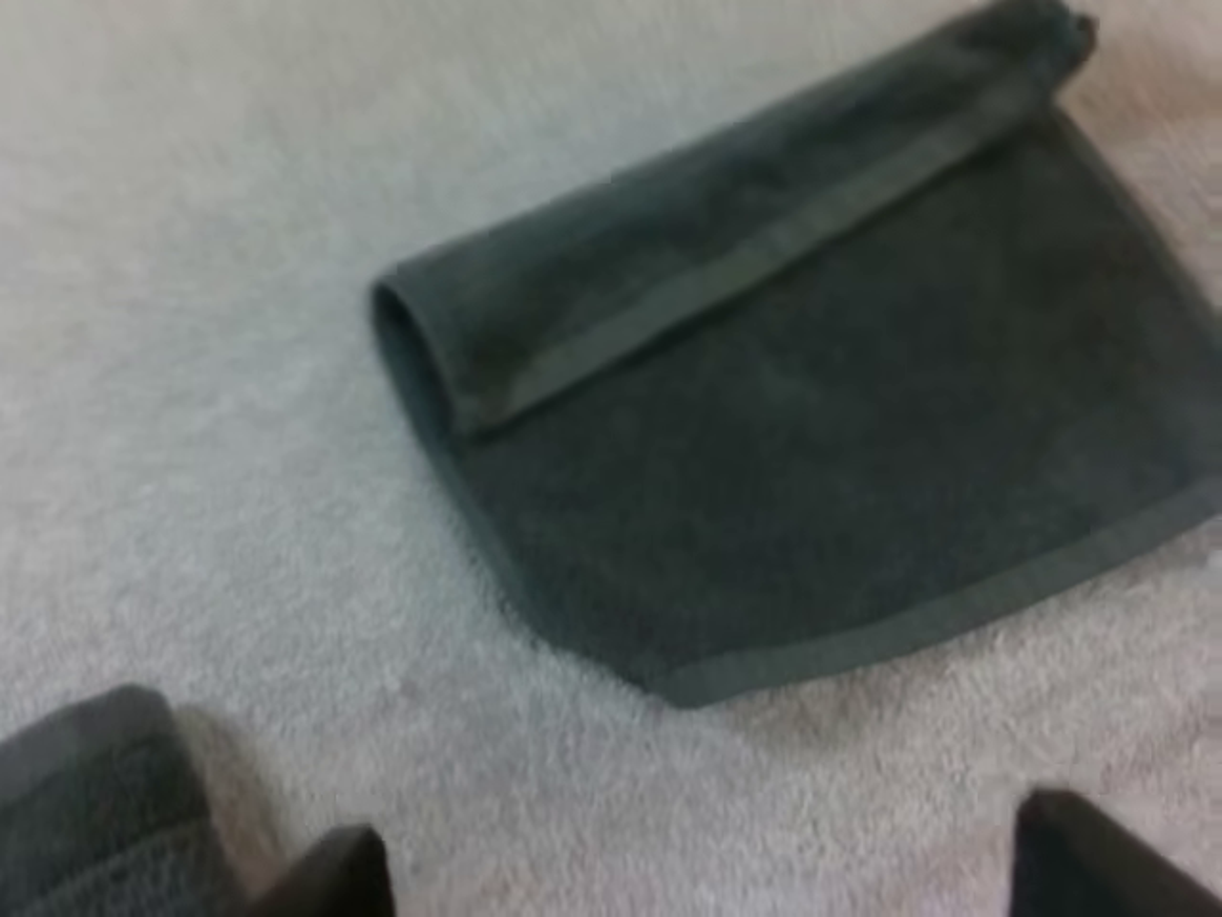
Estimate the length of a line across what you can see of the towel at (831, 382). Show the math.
Real span ≈ 25.3 cm
Edges: (481, 538), (1158, 237)
Span in the image = √((1158 - 481)² + (538 - 237)²) = 741 px
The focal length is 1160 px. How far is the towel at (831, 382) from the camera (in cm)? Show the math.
Depth = focal length × real span / span in the image = 1160 × 25.3 / 741 = 39.6 cm
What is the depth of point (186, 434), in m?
0.35
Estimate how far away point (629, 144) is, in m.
0.40
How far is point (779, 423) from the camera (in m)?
0.37
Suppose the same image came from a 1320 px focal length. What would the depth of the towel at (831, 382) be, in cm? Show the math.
Depth = focal length × real span / span in the image = 1320 × 25.3 / 741 = 45.1 cm
